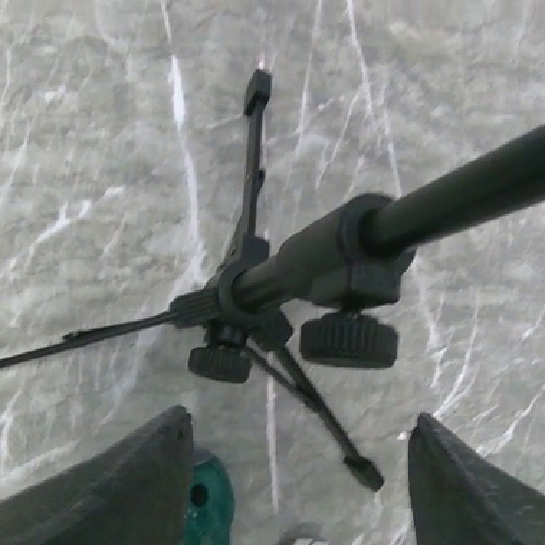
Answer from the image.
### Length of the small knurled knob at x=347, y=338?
2.1 cm.

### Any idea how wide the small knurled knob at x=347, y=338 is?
1.2 cm.

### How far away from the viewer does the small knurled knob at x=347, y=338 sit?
13.4 cm.

